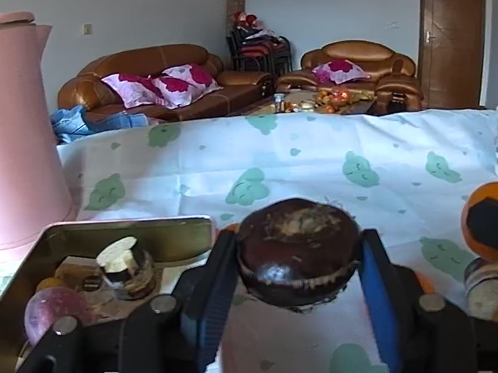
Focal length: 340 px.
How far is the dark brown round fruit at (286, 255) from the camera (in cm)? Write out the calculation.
True span ≈ 3.9 cm
Endpoints: (237, 255), (360, 255)
Apparent span = 360 − 237 = 123 px
Depth = focal length × true span ÷ apparent span = 340 × 3.9 ÷ 123 = 10.8 cm
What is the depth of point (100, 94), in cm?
216.1
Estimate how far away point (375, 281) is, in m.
0.093
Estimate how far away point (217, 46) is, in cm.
432.1
